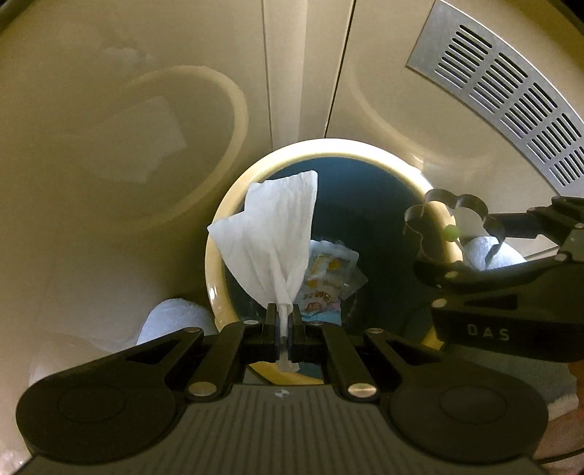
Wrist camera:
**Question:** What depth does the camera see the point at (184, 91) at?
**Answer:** It's about 138 millimeters away.

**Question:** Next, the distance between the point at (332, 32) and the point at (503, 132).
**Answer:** That's roughly 188 millimeters.

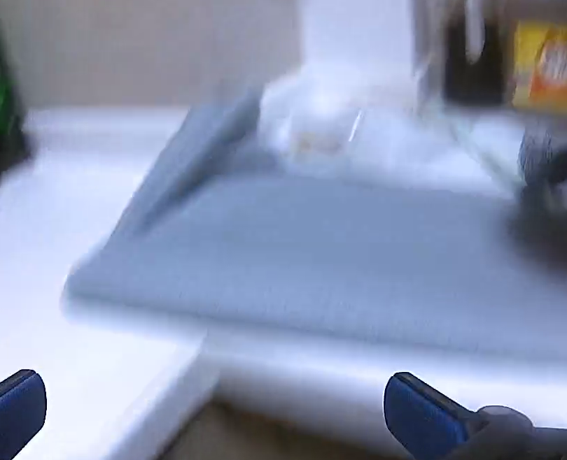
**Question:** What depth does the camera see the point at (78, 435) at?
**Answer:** It's about 239 millimeters away.

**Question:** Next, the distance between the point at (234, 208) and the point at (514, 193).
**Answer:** That's roughly 236 millimeters.

